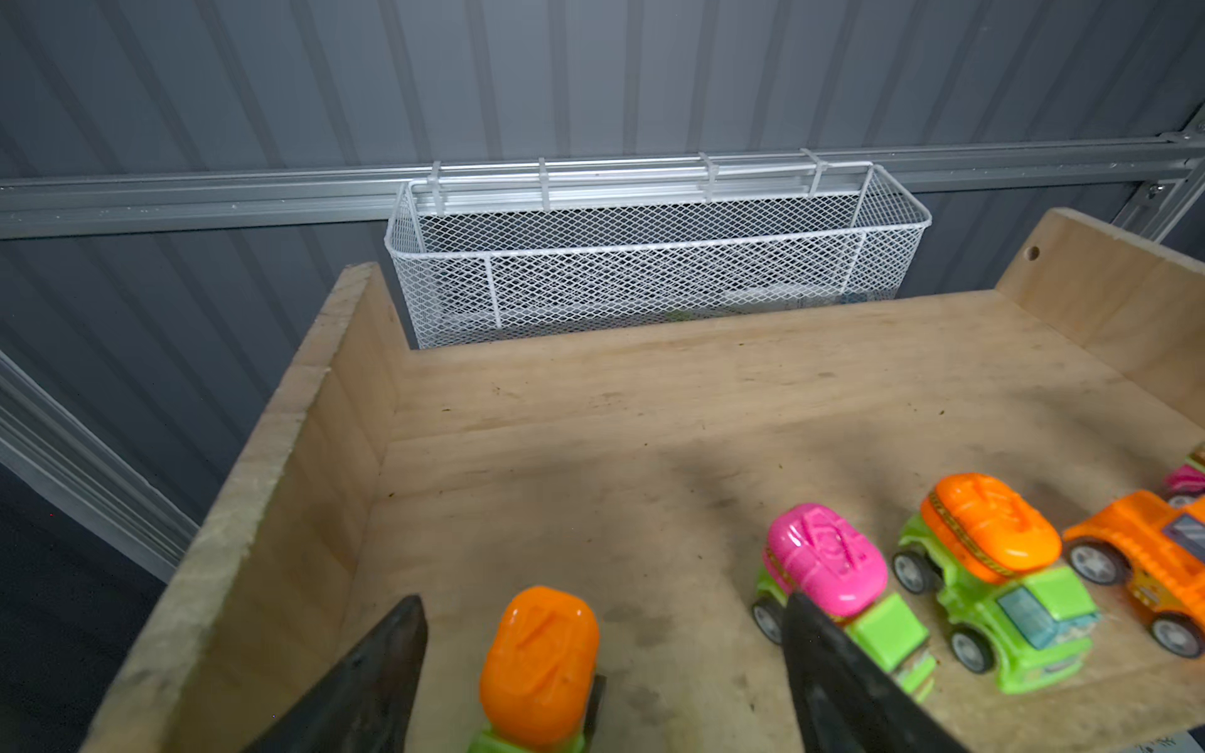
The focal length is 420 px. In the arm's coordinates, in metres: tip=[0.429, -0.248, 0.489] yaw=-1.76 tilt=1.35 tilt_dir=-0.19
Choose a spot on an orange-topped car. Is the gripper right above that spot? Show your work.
Orange-topped car: at (540, 657)
Spot straight below the gripper: (600, 693)
Offset right in the image ≈ -0.013 m
Offset up in the image ≈ -0.006 m, after correcting for the viewing angle (in raw pixels, the point is above the landing spot)
Image right, in the arm's axes = (cos(yaw), sin(yaw)) = (cos(-1.76), sin(-1.76)) = (-0.188, -0.982)
Image up, in the arm's axes = (-sin(yaw), cos(yaw)) = (0.982, -0.188)
Move = offset right × image right + offset up × image up = -0.013 × (-0.188, -0.982) + (-0.006) × (0.982, -0.188) = (-0.003, 0.014) m
Goal = tip + move = (0.429, -0.248) + (-0.003, 0.014) = (0.426, -0.234) m
Distance to move = √((-0.003)² + 0.014²) = 0.014 m
Lined up (within 0.02 m)? 0.014 < 0.02, so yes
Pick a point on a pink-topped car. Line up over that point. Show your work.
Pink-topped car: at (824, 560)
Spot straight below the gripper: (600, 693)
Offset right in the image ≈ 0.062 m
Offset up in the image ≈ 0.019 m
Image right, in the arm's axes = (cos(yaw), sin(yaw)) = (cos(-1.76), sin(-1.76)) = (-0.188, -0.982)
Image up, in the arm's axes = (-sin(yaw), cos(yaw)) = (0.982, -0.188)
Move = offset right × image right + offset up × image up = 0.062 × (-0.188, -0.982) + 0.019 × (0.982, -0.188) = (0.007, -0.064) m
Goal = tip + move = (0.429, -0.248) + (0.007, -0.064) = (0.436, -0.312) m
Distance to move = √(0.007² + (-0.064)²) = 0.064 m
Lined up to begin with (within 0.02 m)? 0.064 ≥ 0.02, so no
